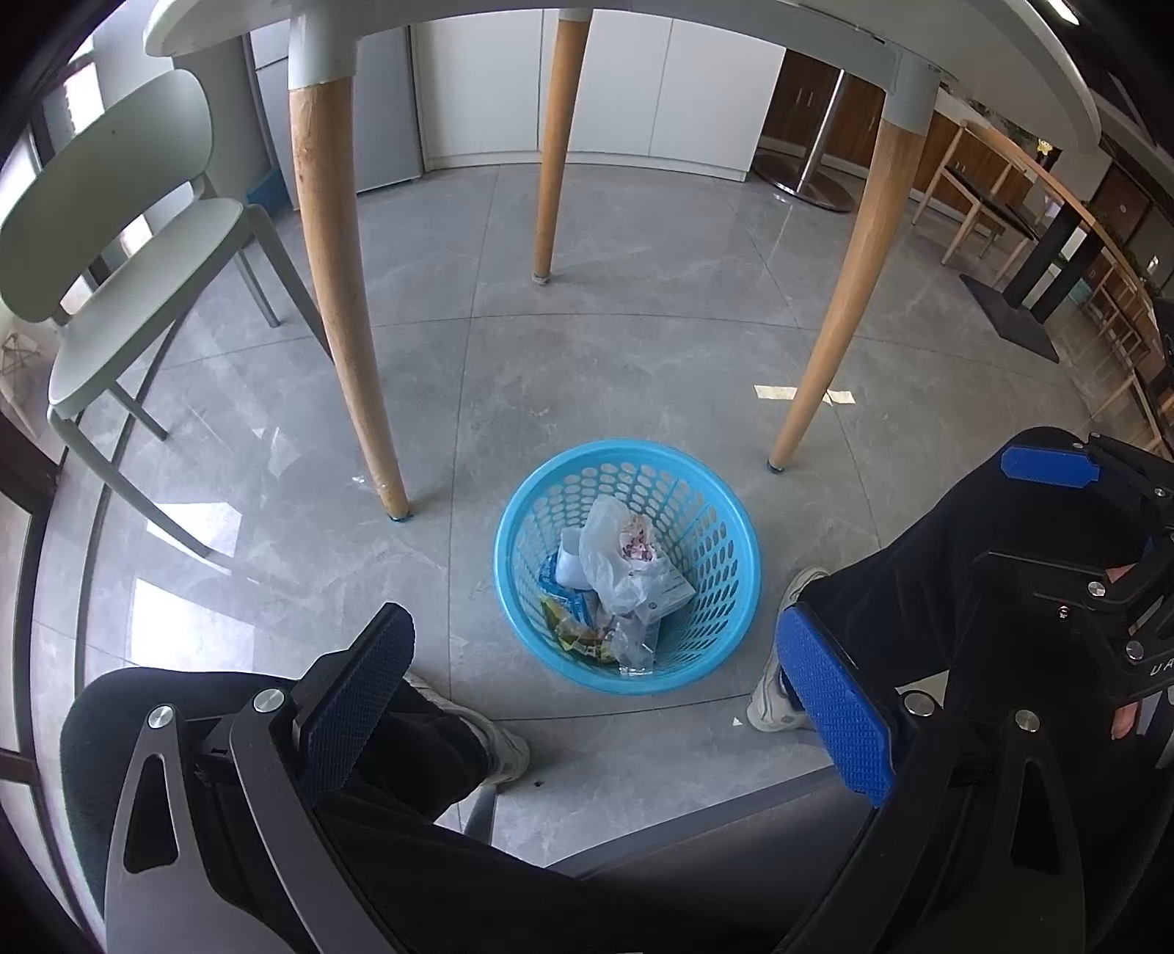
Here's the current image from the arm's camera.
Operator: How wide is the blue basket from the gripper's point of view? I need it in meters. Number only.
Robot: 0.241
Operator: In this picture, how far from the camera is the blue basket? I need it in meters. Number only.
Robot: 0.483
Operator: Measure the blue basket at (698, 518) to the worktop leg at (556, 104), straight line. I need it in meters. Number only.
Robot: 0.648
